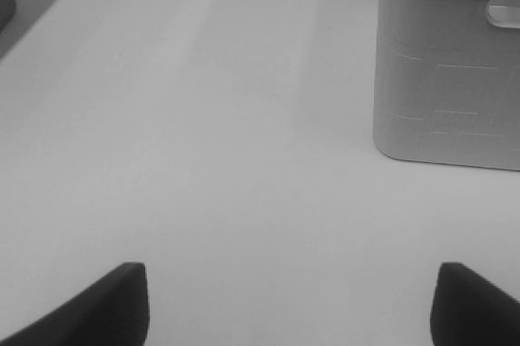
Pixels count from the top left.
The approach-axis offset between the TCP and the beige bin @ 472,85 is 26.9 cm.
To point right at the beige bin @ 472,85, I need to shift 15.3 cm to the right and 1.0 cm up.
